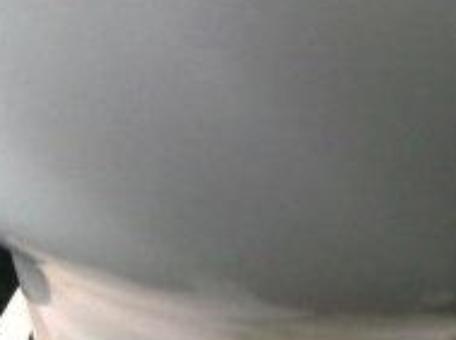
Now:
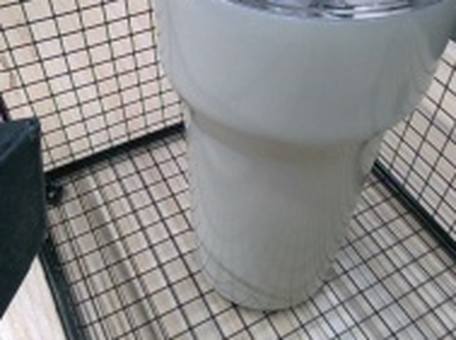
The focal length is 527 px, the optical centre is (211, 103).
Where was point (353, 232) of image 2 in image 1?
out of view
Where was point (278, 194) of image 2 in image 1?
out of view
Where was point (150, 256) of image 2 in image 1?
out of view
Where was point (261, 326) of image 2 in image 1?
out of view
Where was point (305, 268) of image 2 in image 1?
out of view
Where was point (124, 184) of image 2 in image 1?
out of view
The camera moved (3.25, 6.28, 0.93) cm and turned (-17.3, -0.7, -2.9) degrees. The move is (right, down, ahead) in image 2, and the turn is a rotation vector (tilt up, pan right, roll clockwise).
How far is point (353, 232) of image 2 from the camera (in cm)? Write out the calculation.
Match in image 1: out of view, so can't triangulate
Depth by eye: about 30.7 cm
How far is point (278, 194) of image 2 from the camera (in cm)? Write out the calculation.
Match in image 1: out of view, so can't triangulate
Depth by eye: about 18.9 cm
